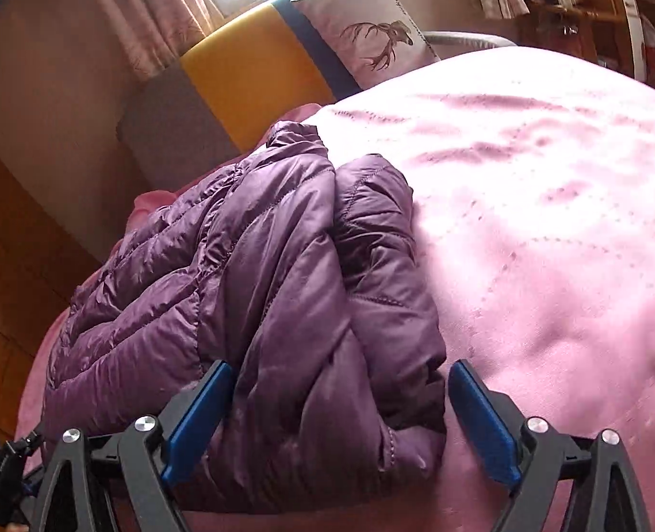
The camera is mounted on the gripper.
> Which is farther away in this picture, the pink bedcover seen at column 555, row 205 or the deer-print pillow seen at column 368, row 32?
the deer-print pillow
> Tell me the distance from the viewpoint to the jacket seen at column 267, row 262. Use centimeters.
approx. 12.1 centimeters
> Please tell me the depth of the point at column 256, row 414 as seen from the camera. Use centimeters.
approx. 9.4 centimeters
> Checking: how far is the point at column 176, row 320 from my camera right now in centimeters?
approx. 13.1 centimeters
> need distance the point at column 555, row 159 to the point at column 472, row 502
Use centimeters.
approx. 22.9 centimeters
